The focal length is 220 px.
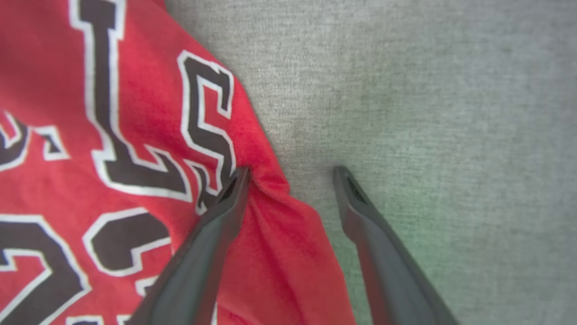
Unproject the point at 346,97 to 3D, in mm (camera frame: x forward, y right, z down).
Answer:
(87, 23, -25)

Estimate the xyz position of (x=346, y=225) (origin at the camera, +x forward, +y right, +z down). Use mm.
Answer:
(82, 22, 24)

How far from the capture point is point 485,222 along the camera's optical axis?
0.281ft

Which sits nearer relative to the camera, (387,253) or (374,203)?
(387,253)

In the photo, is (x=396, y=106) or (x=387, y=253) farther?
(x=396, y=106)

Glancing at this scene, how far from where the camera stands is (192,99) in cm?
7.9

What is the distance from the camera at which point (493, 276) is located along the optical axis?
0.09 m

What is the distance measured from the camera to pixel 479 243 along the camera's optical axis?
0.286 ft

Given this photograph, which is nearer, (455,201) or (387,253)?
(387,253)

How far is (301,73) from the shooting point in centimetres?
8.8

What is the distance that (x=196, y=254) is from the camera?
0.210 ft

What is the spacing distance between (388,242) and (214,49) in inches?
3.82

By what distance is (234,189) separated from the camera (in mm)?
87

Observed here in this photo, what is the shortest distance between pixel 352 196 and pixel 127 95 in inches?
3.22

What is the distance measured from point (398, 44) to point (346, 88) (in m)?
0.02

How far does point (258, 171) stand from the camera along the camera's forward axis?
0.09 metres

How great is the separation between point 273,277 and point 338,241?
3.4cm

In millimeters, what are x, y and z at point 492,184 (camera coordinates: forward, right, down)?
(83, 81, 10)

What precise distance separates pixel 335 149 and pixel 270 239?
0.05m

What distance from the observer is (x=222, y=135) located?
0.09 meters

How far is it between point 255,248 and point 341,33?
0.10 m
